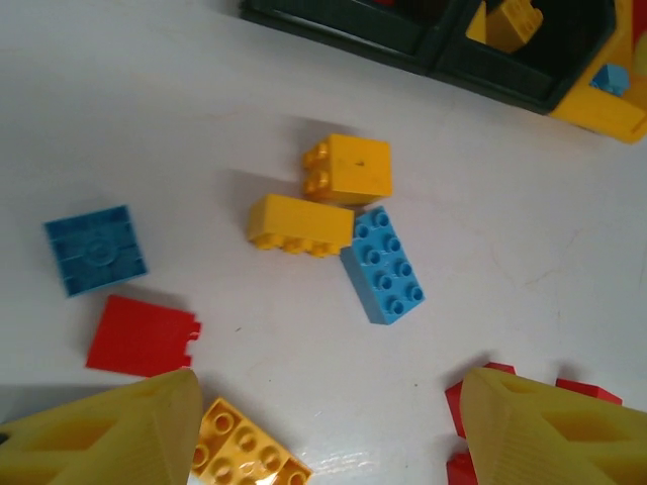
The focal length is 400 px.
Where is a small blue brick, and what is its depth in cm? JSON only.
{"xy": [376, 263], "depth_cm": 22.3}
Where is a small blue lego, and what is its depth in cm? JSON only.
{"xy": [97, 255], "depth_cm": 16.7}
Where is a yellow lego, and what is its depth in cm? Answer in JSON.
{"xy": [347, 167], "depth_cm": 21.3}
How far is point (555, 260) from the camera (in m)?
0.330
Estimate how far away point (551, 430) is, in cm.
6.3
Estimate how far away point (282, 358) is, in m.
0.217
